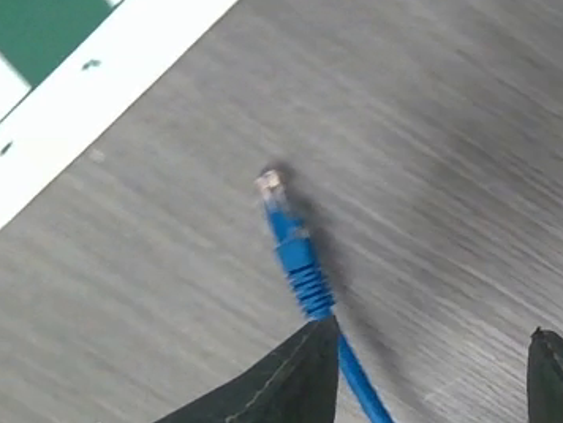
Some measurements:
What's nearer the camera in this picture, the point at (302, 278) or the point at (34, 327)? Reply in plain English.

From the camera's viewpoint, the closer of the point at (302, 278) and the point at (34, 327) is the point at (302, 278).

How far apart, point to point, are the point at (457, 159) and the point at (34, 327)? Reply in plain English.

The 3D distance between the point at (457, 159) and the point at (34, 327) comes to 14.7 centimeters.

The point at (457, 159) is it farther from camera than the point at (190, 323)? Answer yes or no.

no

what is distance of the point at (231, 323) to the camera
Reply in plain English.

The point at (231, 323) has a depth from the camera of 22.5 centimeters.

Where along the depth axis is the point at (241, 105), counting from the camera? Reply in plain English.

In camera coordinates, the point at (241, 105) has a depth of 21.1 centimeters.

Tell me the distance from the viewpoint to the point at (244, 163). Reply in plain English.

In camera coordinates, the point at (244, 163) has a depth of 21.4 centimeters.

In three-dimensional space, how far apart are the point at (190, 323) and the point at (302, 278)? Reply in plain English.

The real-world distance between the point at (190, 323) and the point at (302, 278) is approximately 4.8 centimeters.

